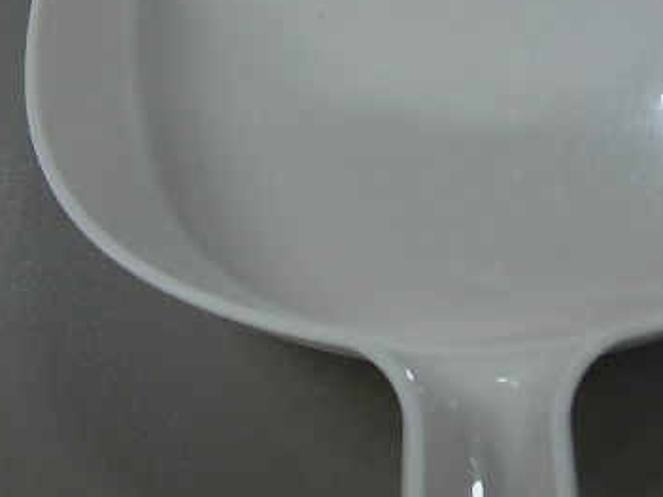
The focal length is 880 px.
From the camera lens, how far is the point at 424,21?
247 mm

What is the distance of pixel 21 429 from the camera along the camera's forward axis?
0.240m

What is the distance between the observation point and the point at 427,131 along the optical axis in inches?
9.38

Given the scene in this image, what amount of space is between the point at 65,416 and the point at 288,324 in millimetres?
86

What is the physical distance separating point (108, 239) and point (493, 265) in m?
0.094

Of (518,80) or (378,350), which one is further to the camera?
(518,80)

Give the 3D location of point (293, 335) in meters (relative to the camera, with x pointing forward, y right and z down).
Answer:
(0.183, -0.007, 0.018)

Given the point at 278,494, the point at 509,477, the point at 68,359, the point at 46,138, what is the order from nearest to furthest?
the point at 509,477 → the point at 46,138 → the point at 278,494 → the point at 68,359

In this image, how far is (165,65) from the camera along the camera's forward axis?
25.3 centimetres

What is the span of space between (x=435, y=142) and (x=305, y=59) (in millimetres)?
45

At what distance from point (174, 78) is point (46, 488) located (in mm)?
112

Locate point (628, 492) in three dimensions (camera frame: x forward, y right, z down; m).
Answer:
(0.209, 0.071, 0.059)

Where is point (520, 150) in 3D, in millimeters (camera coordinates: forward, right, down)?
(232, 51, -26)

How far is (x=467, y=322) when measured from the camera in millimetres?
221

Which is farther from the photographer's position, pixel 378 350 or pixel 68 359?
pixel 68 359

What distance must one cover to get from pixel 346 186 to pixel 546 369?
0.296 feet

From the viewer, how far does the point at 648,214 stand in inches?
8.69

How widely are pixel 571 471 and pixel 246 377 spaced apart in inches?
3.92

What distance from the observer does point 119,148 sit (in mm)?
230

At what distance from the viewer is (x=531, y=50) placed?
0.787 ft

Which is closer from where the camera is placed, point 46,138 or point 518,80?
point 46,138

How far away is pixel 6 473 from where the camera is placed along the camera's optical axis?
0.778 ft

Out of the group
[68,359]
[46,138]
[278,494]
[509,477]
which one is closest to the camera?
[509,477]
